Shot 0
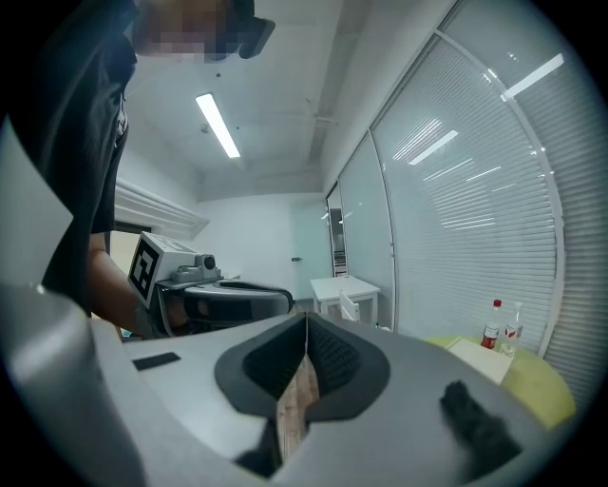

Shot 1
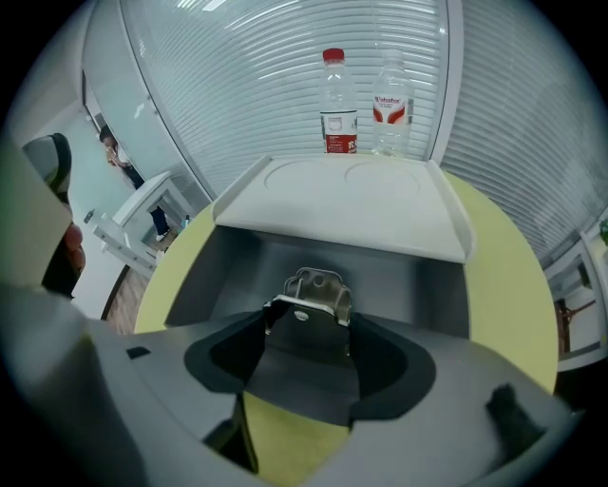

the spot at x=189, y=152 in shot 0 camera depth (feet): 7.4
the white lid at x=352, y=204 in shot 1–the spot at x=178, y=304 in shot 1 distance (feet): 0.6
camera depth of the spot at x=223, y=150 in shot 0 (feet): 8.3
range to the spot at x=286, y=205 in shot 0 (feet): 10.6
